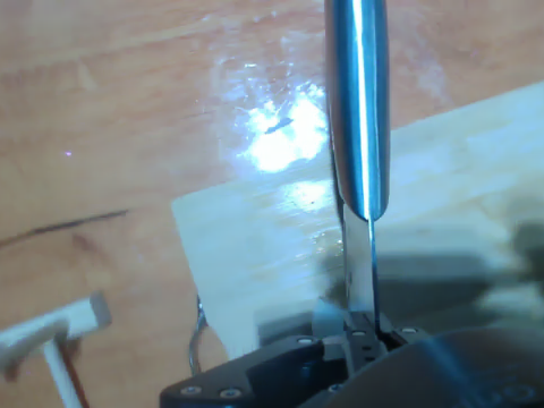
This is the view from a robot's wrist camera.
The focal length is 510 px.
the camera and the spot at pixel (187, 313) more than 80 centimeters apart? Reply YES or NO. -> NO
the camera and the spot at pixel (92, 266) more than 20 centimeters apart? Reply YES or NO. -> YES
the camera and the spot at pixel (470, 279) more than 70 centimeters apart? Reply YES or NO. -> NO
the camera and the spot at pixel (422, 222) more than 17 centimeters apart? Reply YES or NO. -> YES
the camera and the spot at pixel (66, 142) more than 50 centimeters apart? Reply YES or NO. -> NO
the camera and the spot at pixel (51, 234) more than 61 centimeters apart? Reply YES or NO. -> NO
